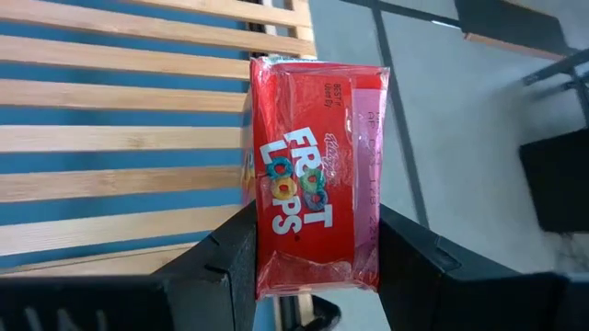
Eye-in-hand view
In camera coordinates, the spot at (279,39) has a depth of 25.6 cm.
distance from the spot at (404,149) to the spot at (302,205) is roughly 166.7 cm
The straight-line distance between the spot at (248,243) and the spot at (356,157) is 3.8 cm.
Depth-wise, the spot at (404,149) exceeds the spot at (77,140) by 145.5 cm.
